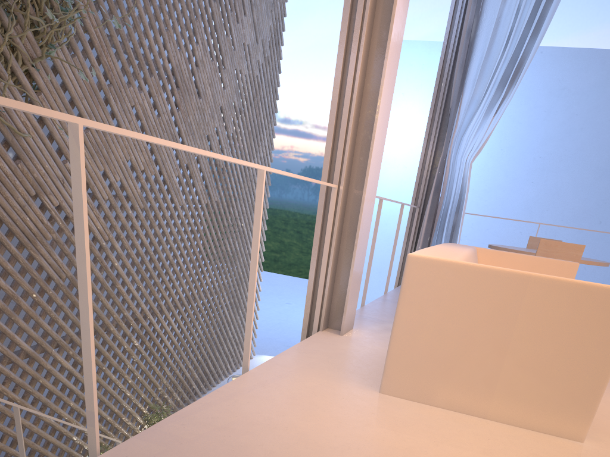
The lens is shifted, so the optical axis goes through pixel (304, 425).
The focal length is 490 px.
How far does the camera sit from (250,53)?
412 cm

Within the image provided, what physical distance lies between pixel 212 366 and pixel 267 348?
179 centimetres

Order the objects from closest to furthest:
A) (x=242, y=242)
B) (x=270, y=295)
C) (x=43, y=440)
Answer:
(x=43, y=440)
(x=242, y=242)
(x=270, y=295)

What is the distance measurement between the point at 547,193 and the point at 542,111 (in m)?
1.21

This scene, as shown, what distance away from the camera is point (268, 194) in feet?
17.4

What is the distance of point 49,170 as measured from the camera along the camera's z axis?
231cm

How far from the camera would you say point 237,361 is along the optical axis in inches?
215

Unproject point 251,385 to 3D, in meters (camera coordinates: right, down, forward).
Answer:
(-0.13, -0.10, 1.21)

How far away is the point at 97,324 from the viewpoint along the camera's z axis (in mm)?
2913

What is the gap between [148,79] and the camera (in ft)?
9.45

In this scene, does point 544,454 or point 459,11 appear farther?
point 459,11

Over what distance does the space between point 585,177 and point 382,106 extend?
823cm

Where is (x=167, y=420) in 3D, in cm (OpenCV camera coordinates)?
(-27, -1, 97)

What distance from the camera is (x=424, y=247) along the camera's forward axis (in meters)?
3.18

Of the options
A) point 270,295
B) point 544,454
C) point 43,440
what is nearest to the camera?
point 544,454

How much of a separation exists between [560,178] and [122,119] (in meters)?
7.73

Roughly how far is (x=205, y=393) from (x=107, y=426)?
1506 mm

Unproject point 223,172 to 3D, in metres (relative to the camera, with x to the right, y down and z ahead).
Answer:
(-0.69, -2.14, 4.14)

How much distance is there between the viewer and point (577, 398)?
1.11 metres

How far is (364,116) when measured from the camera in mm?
1574

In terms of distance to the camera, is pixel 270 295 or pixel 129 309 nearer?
pixel 129 309

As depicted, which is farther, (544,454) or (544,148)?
(544,148)

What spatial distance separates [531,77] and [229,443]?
372 inches
